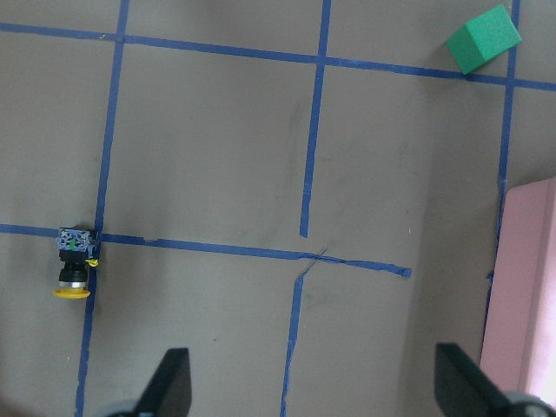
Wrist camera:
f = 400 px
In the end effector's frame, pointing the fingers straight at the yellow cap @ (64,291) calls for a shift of 252 millimeters left and 66 millimeters down.
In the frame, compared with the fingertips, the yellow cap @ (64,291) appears higher.
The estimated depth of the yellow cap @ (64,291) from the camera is 448 millimeters.
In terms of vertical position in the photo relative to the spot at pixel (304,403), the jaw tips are further up.
